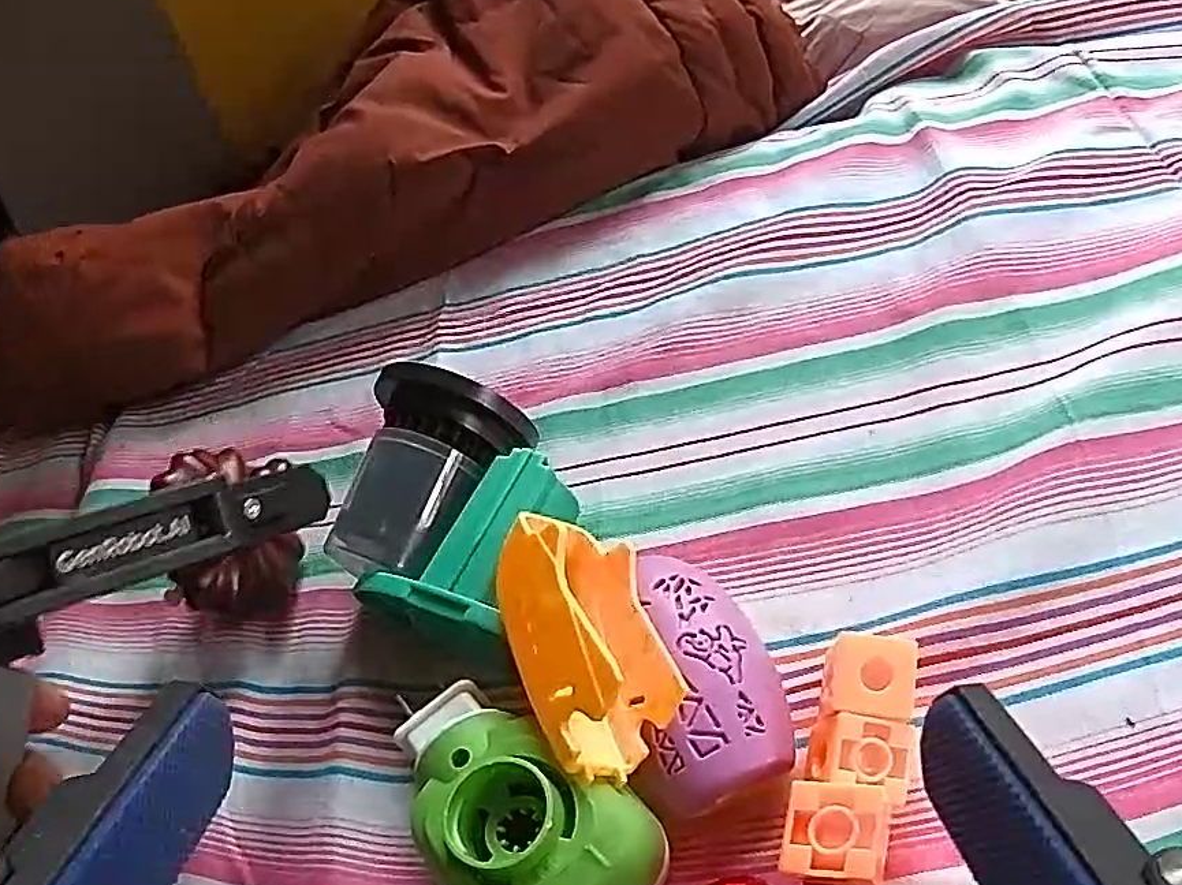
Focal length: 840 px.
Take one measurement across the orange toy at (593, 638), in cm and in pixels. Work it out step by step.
Real size ≈ 3.5 cm
Opposite edges: (516, 670), (649, 617)
Apparent size = √((649 - 516)² + (670 - 617)²) = 143 px
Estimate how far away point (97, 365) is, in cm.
39.4
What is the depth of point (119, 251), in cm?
38.9
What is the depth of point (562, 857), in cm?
16.8
